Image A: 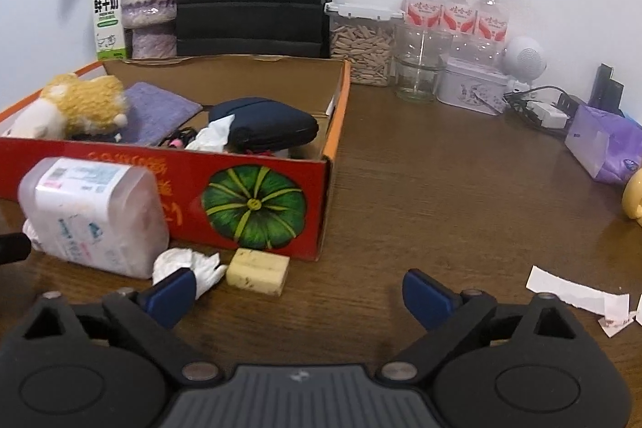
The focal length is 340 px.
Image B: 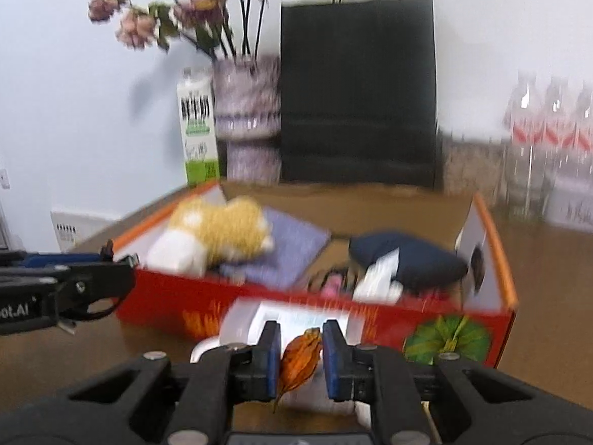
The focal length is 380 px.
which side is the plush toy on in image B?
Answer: Left
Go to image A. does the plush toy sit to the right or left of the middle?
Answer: Left
